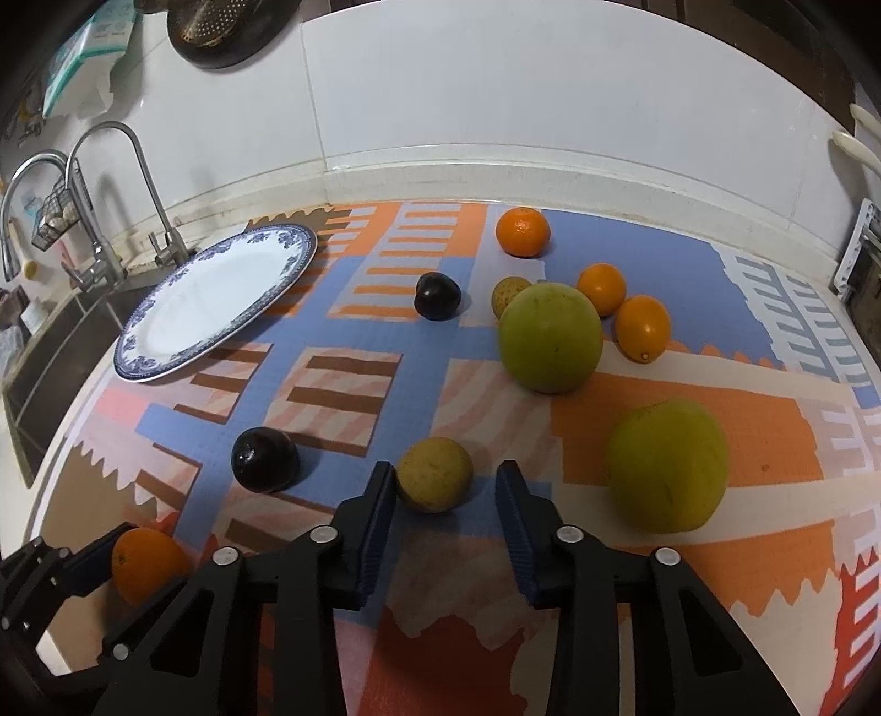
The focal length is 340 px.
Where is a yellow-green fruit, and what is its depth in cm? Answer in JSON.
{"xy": [668, 451], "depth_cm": 8.5}
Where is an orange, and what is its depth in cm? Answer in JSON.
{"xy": [521, 229], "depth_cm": 21.8}
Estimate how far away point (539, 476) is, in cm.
12.8
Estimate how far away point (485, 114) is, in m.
0.259
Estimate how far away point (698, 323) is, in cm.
18.2
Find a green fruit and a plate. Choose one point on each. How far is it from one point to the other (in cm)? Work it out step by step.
Green fruit: at (549, 329), depth ≈ 13.0 cm
Plate: at (218, 292), depth ≈ 24.2 cm
Gap across the image ≈ 24.6 cm
Depth gap = 24.2 - 13.0 = 11.2 cm
Total distance = sqrt(gap across the image^2 + depth gap^2) = sqrt(24.6^2 + 11.2^2) = 27.0 cm
